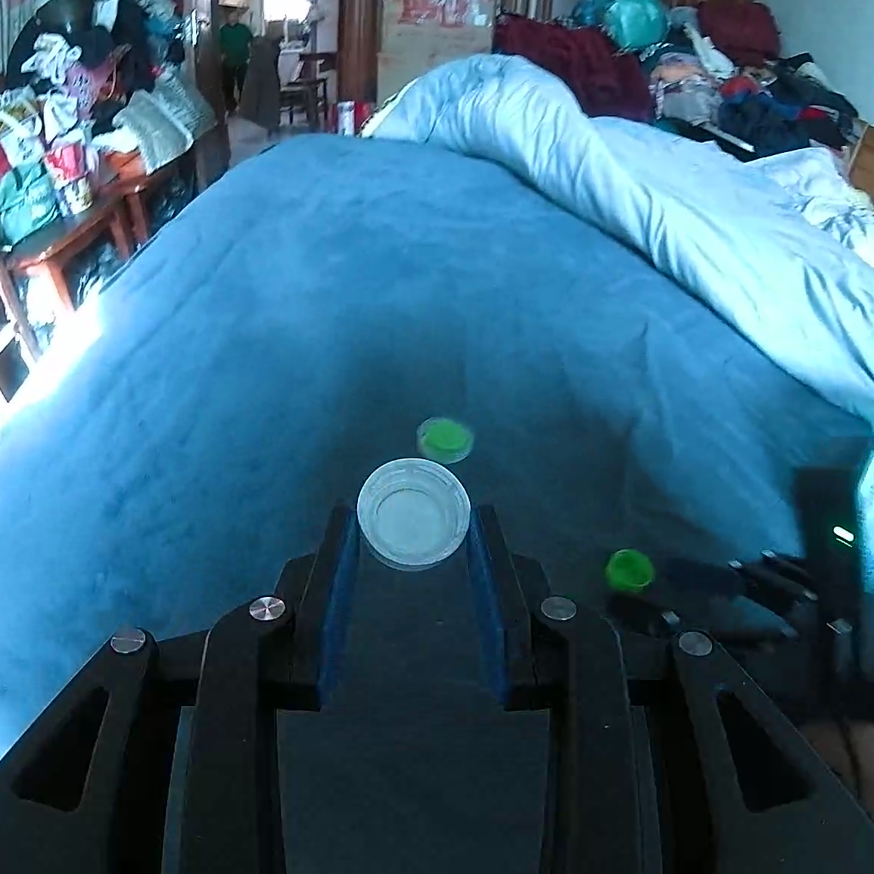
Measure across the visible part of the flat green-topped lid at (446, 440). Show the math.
Physical size ~ 4.2 cm
Opposite edges: (416, 431), (472, 449)
Apparent size = sqrt((472 - 416)**2 + (449 - 431)**2) = 59 px
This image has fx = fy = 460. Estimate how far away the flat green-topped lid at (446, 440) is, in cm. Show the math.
Depth = focal length * physical size / apparent size = 460 * 4.2 / 59 = 32.7 cm
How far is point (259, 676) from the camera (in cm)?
6.1
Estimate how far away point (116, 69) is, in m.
1.01
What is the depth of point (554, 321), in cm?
46.1
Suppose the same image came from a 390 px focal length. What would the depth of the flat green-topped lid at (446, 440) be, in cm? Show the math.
Depth = focal length * physical size / apparent size = 390 * 4.2 / 59 = 27.8 cm
